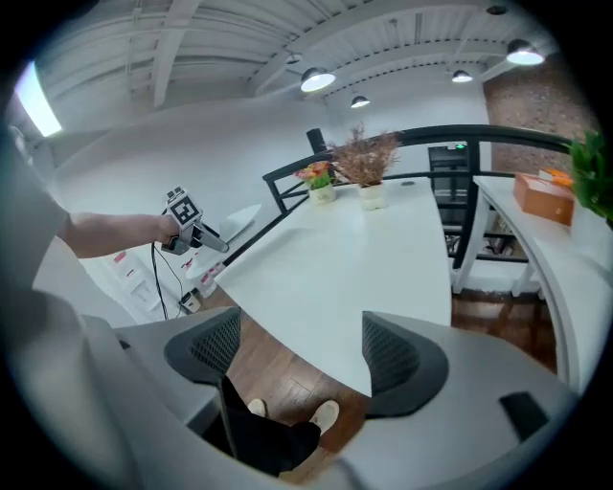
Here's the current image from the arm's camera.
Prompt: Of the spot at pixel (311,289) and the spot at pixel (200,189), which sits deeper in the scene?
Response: the spot at pixel (200,189)

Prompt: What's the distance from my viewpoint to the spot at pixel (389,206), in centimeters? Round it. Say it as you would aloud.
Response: forty-three centimetres

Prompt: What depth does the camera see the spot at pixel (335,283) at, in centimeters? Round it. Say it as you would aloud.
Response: twenty-seven centimetres

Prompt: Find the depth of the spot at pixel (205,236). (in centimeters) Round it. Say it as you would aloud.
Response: thirty-one centimetres

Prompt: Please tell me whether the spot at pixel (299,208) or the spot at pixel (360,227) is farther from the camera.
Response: the spot at pixel (299,208)

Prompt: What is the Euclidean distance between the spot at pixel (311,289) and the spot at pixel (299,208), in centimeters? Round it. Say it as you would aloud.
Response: fifty-five centimetres

